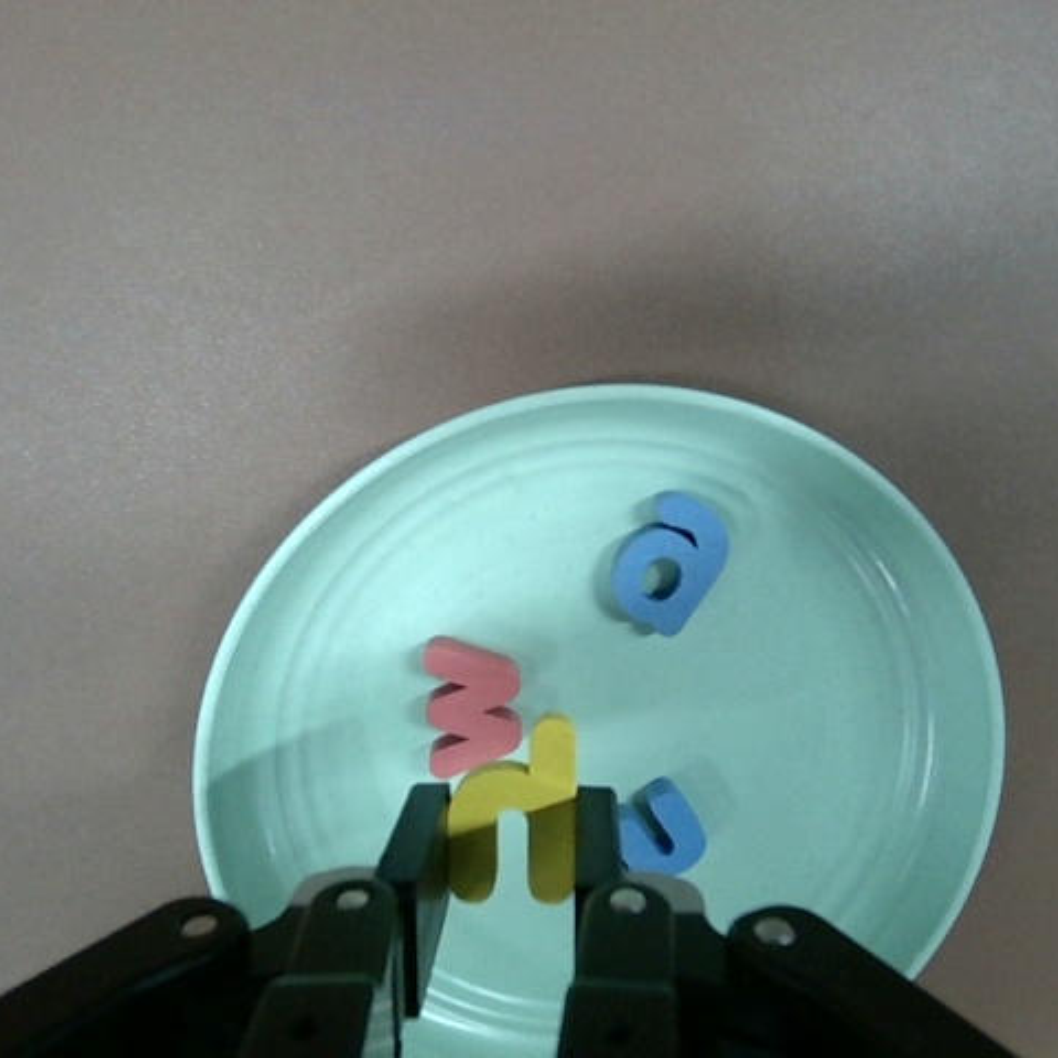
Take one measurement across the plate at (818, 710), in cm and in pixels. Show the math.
Real span ≈ 18.6 cm
Opposite edges: (226, 636), (1000, 696)
Apparent span = sqrt((1000 - 226)^2 + (696 - 636)^2) = 776 px
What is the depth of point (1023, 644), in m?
0.241
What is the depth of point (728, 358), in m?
0.217
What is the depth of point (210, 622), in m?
0.218
